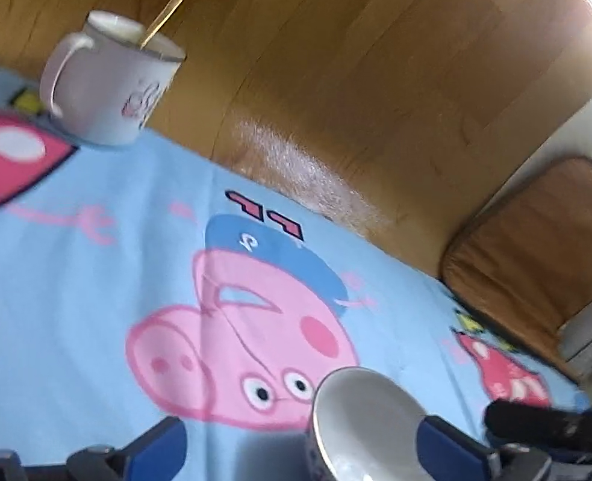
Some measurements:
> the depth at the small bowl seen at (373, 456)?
about 7.8 in
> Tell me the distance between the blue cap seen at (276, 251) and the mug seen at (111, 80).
about 7.3 in
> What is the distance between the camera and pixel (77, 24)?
about 14.5 in
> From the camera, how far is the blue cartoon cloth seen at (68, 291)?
about 7.8 in
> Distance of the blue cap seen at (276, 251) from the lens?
about 14.0 in
